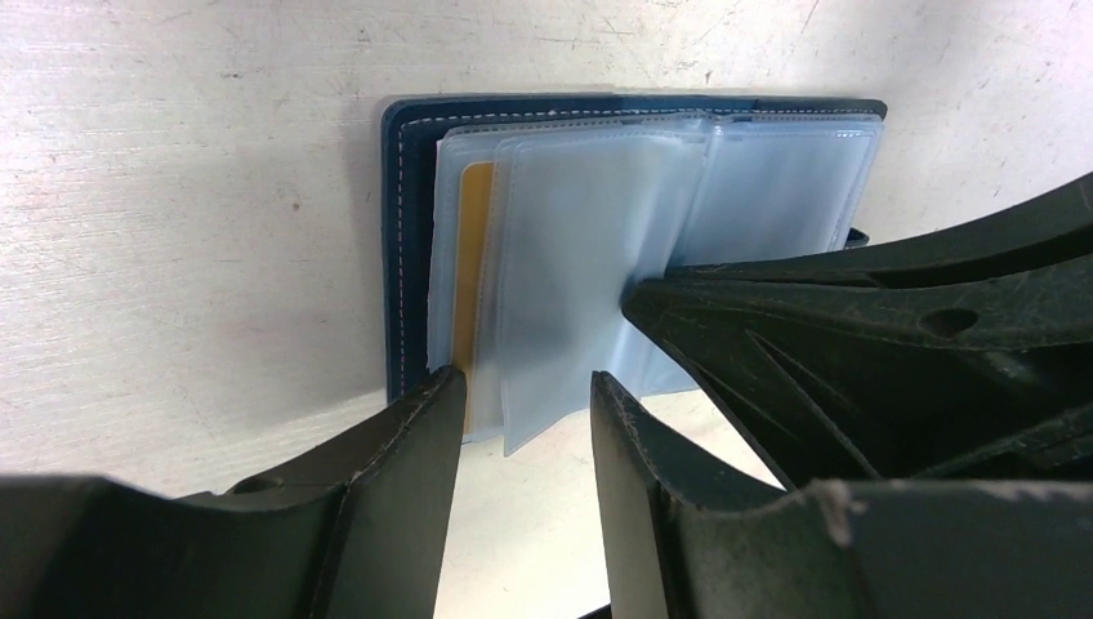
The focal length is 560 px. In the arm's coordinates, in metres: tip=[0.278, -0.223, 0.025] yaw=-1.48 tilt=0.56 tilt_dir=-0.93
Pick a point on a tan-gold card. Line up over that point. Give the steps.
Tan-gold card: pixel (469, 295)
Going straight down, the gripper lands at: (511, 362)
Error right in the picture ≈ -0.010 m
Error up in the picture ≈ 0.024 m
Picture right, in the arm's axes = (cos(yaw), sin(yaw)) = (cos(-1.48), sin(-1.48)) = (0.091, -0.996)
Picture up, in the arm's axes = (-sin(yaw), cos(yaw)) = (0.996, 0.091)
Move = error right × picture right + error up × picture up = -0.010 × (0.091, -0.996) + 0.024 × (0.996, 0.091) = (0.023, 0.012) m
Goal = tip + move = (0.278, -0.223) + (0.023, 0.012) = (0.301, -0.211) m
Distance to move = √(0.023² + 0.012²) = 0.026 m
Lined up before moving (within 0.02 m)? 0.026 ≥ 0.02, so no
